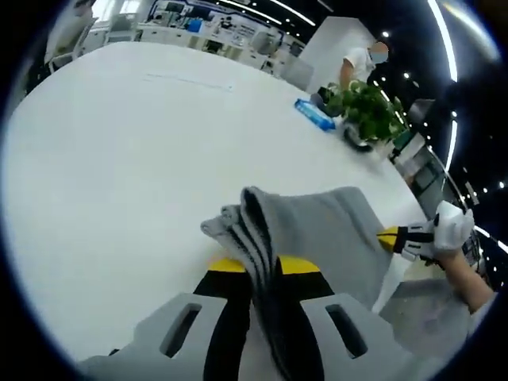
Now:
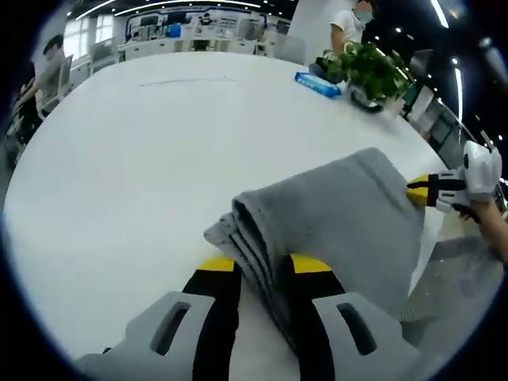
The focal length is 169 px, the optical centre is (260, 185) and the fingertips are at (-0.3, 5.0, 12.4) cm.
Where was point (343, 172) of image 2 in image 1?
[323, 205]
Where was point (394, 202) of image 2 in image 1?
[366, 241]
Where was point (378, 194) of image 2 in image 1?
[352, 231]
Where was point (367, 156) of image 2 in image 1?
[348, 195]
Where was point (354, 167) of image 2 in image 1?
[333, 203]
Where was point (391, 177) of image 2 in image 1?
[367, 217]
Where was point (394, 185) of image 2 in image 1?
[368, 225]
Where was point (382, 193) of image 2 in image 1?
[356, 231]
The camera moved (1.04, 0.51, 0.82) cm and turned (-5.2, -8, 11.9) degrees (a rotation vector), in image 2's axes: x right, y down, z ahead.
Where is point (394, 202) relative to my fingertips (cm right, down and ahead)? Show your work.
Same point in image 1: (366, 241)
Lens distortion: too large to triangulate
Depth ~ 18.9 cm
Right of the camera ~ 19.5 cm
Down from the camera ~ 2.5 cm
Offset = (right, down, depth) - fingertips = (19.5, 2.5, 18.9) - (-0.3, 5.0, 12.4) = (19.8, -2.5, 6.5) cm
If I closed now, would that point be between the fingertips? no
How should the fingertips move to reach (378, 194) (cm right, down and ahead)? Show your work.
Same point in image 1: (352, 231)
Lens distortion: too large to triangulate
Depth ~ 19.2 cm
Right of the camera ~ 16.2 cm
Down from the camera ~ 1.2 cm
Offset = (right, down, depth) - fingertips = (16.2, 1.2, 19.2) - (-0.3, 5.0, 12.4) = (16.5, -3.8, 6.8) cm
If I closed now, would that point be between the fingertips? no
